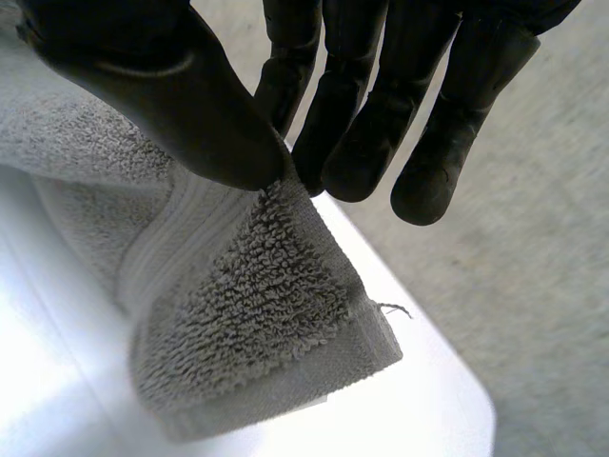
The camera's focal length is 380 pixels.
Input: What's the z-distance of the spot at (x=38, y=297) from the camera, in mm? No need to be exact.
Output: 279 mm
Input: How far does the spot at (x=568, y=126) lie from the point of view of this shot, in mm? No need to be exact.
Output: 539 mm
Input: Could you tell me how far apart the spot at (x=558, y=232) and the spot at (x=568, y=126) really are, in mm? No need to be exact.
Output: 159 mm
Input: distance from camera to the spot at (x=567, y=406), in mm? No need to be exact.
Output: 604 mm
Input: Let me know whether the spot at (x=467, y=232) is farther from the camera than 1000 mm.
Output: No
